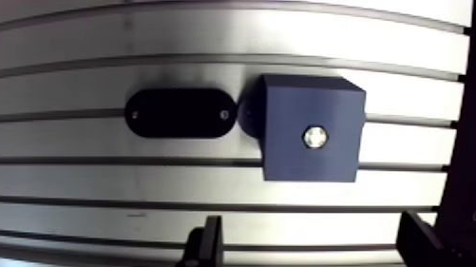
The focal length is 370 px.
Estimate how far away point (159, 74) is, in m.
0.315
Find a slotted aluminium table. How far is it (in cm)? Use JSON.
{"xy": [56, 184], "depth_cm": 36.2}
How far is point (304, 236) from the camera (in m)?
0.387
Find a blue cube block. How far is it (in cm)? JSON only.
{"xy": [289, 107], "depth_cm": 25.9}
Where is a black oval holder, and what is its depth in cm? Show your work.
Location: (180, 113)
Edges: (123, 111), (237, 111)
Size in pixels = 237 − 123 = 114 px
Physical size ≈ 10.4 cm
Distance from the camera = focal length × physical size ÷ size in pixels = 370 × 10.4 ÷ 114 = 33.8 cm
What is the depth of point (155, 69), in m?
0.314
